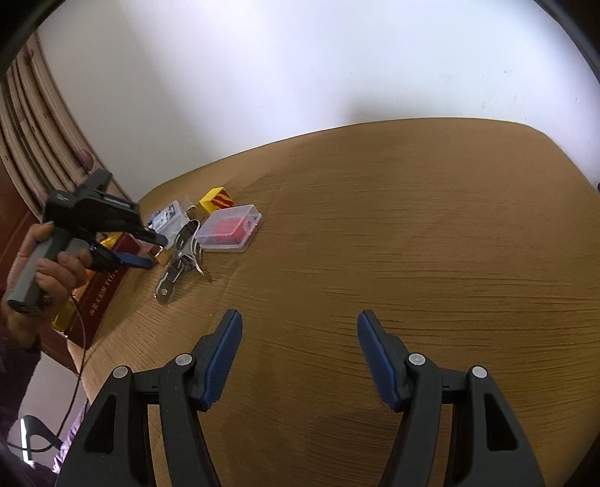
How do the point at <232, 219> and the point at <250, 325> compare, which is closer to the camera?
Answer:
The point at <250, 325>.
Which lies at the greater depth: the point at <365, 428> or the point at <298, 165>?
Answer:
The point at <298, 165>.
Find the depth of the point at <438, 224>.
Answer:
6.8 inches.
